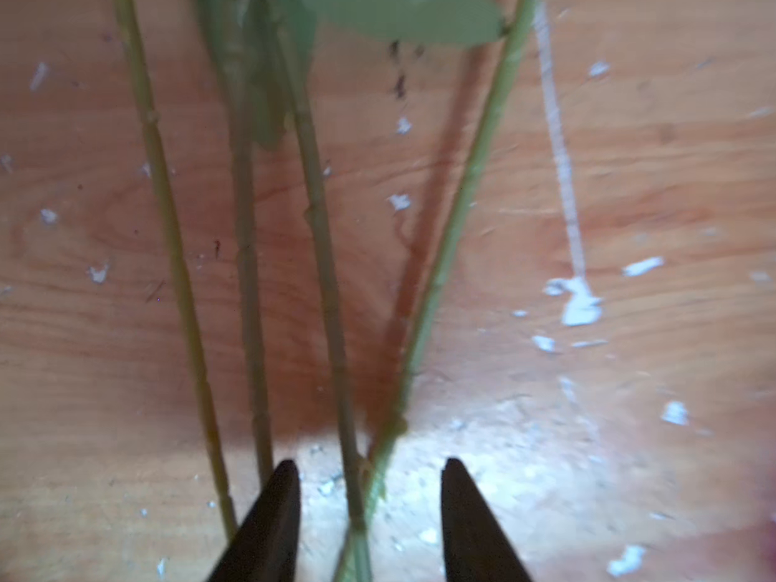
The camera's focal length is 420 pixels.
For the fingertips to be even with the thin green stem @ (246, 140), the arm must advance 0.046 m.
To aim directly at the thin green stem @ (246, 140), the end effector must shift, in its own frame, up.
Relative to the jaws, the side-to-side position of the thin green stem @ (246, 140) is 0.029 m to the left.
